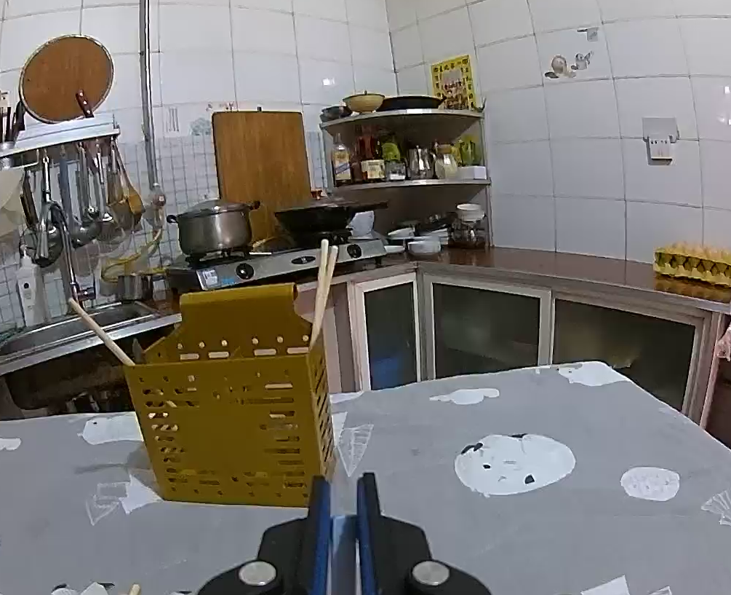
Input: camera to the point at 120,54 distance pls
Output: The depth is 1.39m.
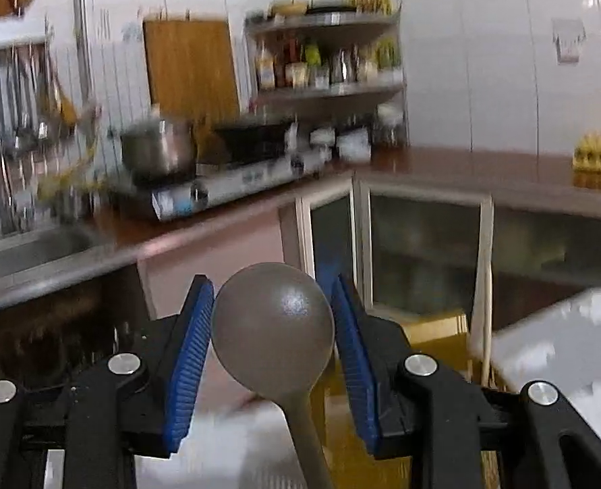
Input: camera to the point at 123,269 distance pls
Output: The depth is 1.04m.
